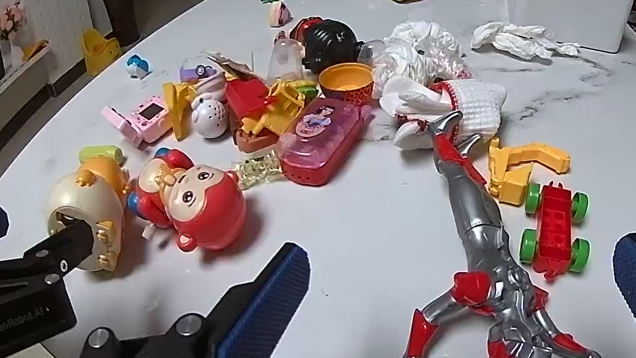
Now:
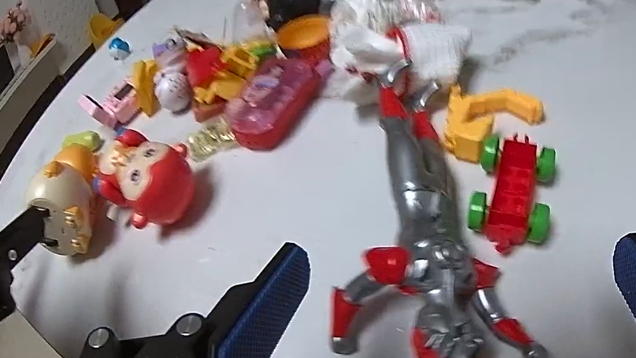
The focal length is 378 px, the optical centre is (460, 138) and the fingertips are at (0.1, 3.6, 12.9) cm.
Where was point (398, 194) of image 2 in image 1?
[464, 229]
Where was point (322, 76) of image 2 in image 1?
[365, 120]
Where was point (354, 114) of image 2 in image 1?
[399, 158]
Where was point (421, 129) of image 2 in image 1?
[472, 174]
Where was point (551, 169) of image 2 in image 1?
[583, 212]
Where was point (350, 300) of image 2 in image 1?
[429, 321]
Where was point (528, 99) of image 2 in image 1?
[557, 151]
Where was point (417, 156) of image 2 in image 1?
[480, 197]
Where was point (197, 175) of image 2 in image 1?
[245, 204]
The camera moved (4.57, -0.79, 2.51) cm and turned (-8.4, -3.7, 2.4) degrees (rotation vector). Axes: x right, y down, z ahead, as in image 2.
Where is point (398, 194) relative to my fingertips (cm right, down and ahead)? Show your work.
Same point in image 1: (464, 229)
Lens distortion: small
With the camera's turn undone = (464, 229) rotated by (8.4, 3.7, -2.4) degrees = (491, 171)
Shift in x = 491 − 398 = 93 px
Pixels from centre = 491 − 460 = 31 px
Depth = (focal length × move right − pixels from centre × move ahead) / shift = (378 × 4.57 − 31 × 2.51) / 93 = (1727.46 − 77.81) / 93 = 1649.65 / 93 = 17.7 cm
Right of the camera = (x − centre x) × depth / focal length = (398 − 460) × 17.7 / 378 = -2.9 cm
Down from the camera = (y − centre y) × depth / focal length = (194 − 138) × 17.7 / 378 = 2.6 cm
From the fingertips = (right, down, depth) − fingertips = (-2.9, 2.6, 17.7) − (0.1, 3.6, 12.9) = (-3.0, -1.0, 4.8) cm
Between the fingers? no
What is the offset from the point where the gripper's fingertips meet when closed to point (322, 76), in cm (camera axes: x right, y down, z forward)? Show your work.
Same point in image 1: (365, 120)
Lens distortion: too large to triangulate
Estimated depth ≈ 26.8 cm
Right of the camera ≈ -10.4 cm
Down from the camera ≈ -4.7 cm
From the fingertips = (right, down, depth) − fingertips = (-10.4, -4.7, 26.8) − (0.1, 3.6, 12.9) = (-10.5, -8.3, 13.9) cm
Between the fingers? no
